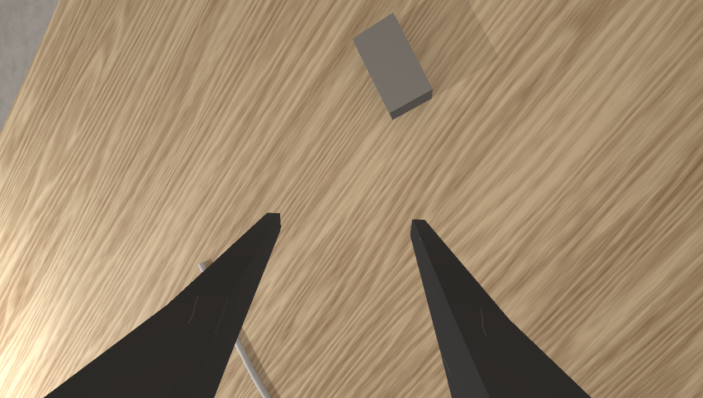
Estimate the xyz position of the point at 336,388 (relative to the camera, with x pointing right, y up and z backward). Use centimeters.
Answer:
(-1.2, -15.6, -23.6)

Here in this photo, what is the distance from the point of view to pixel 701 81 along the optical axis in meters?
0.17

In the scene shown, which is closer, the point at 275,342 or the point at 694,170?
the point at 694,170

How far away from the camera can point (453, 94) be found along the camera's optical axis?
20.8cm

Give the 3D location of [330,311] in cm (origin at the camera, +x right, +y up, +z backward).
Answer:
(-1.7, -9.3, -23.6)

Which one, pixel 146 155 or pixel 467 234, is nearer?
pixel 467 234

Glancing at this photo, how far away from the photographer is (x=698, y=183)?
0.17m

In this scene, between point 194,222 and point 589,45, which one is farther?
point 194,222

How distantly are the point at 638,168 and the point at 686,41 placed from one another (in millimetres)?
80

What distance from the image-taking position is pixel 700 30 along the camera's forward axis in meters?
0.17

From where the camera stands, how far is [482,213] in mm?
206

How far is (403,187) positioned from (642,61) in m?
0.17

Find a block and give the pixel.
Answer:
(393, 66)

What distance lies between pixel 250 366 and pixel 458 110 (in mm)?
272

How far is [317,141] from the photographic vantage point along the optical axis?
0.23 m

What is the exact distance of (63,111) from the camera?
0.987 feet

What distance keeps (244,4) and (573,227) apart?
1.014 ft

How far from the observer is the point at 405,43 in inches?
7.68
